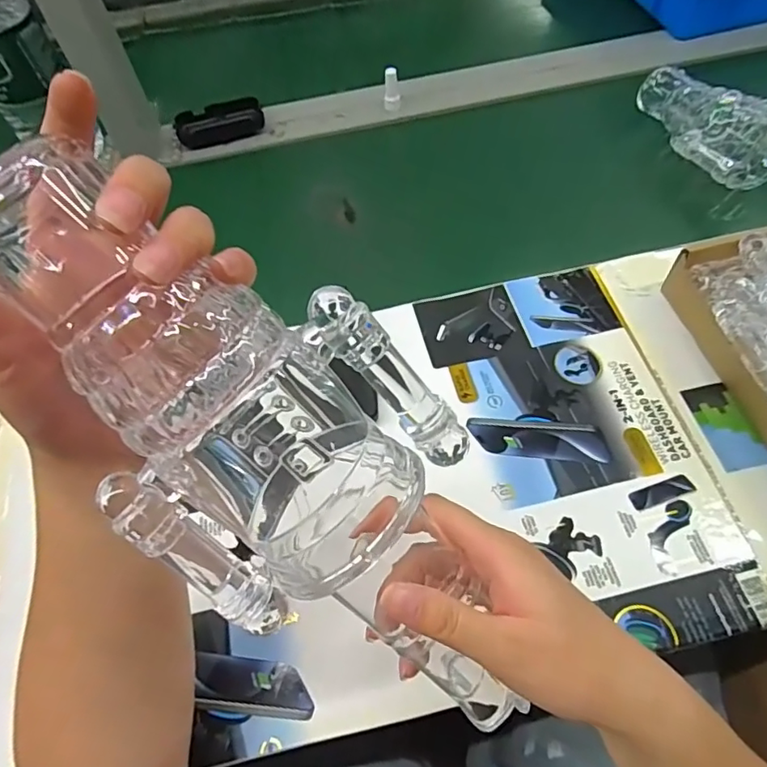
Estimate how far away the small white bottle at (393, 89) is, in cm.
69.3
